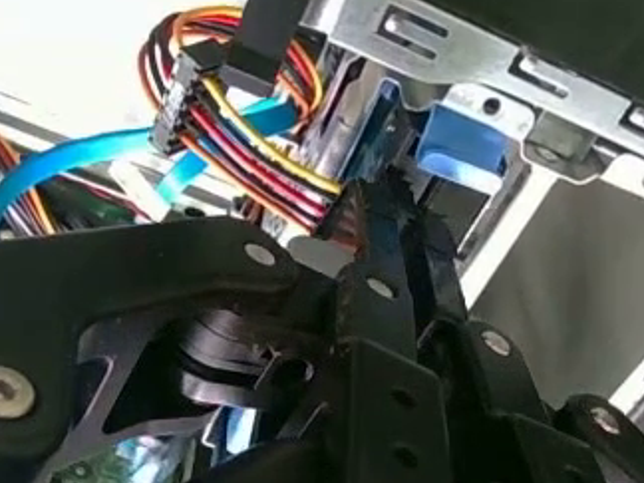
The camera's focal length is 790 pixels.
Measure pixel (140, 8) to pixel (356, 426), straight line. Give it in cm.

The distance of pixel (140, 8) from pixel (356, 426) is about 24.9 cm.

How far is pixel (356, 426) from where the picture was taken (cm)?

The distance from the camera to pixel (356, 426) is 8.2 cm.

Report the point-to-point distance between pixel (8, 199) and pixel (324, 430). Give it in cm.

The estimated distance from pixel (324, 430) to pixel (8, 199) is 12.3 cm.

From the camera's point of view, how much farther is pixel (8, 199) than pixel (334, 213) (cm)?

The extra depth of pixel (8, 199) over pixel (334, 213) is 3.0 cm.

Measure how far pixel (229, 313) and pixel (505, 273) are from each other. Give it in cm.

The distance separating pixel (229, 313) and pixel (505, 273) is roughly 21.8 cm.

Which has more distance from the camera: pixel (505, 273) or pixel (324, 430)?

Looking at pixel (324, 430) and pixel (505, 273), the one further back is pixel (505, 273).

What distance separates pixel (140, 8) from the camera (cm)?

In this image, the depth of pixel (140, 8) is roughly 29.7 cm.

